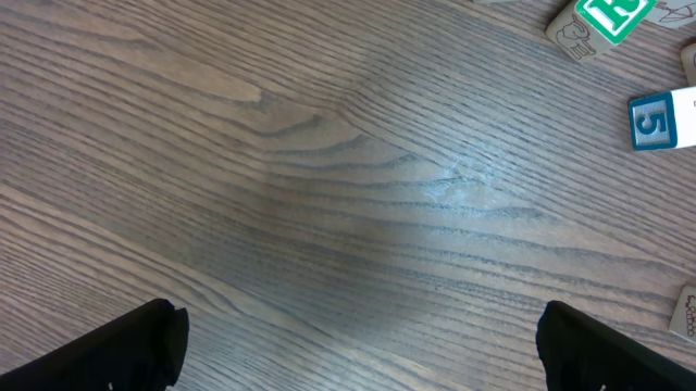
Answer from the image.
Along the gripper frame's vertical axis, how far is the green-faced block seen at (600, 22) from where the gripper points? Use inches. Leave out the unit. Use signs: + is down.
-2.9
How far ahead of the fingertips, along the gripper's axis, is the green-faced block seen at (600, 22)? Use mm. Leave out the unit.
127
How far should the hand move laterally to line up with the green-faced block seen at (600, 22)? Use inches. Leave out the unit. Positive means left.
-5.0
